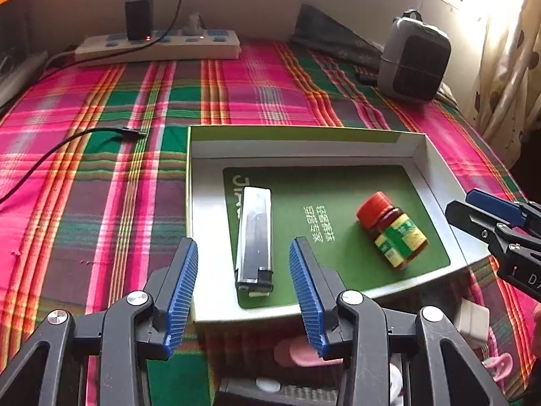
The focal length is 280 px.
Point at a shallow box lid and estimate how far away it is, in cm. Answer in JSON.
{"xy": [305, 138], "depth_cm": 23.1}
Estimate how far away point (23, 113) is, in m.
0.261
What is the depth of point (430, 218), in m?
0.214
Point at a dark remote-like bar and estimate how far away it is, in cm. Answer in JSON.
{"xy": [278, 394], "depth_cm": 9.9}
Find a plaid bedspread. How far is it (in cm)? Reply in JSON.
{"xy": [63, 209], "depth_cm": 18.2}
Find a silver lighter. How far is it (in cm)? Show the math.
Position in the image: (254, 236)
Edges: (238, 241), (271, 241)
Size in pixels = 271 - 238 = 33 px
Actual size: about 2.2 cm
Depth = focal length * actual size / size in pixels = 280 * 2.2 / 33 = 18.7 cm
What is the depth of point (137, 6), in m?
0.329
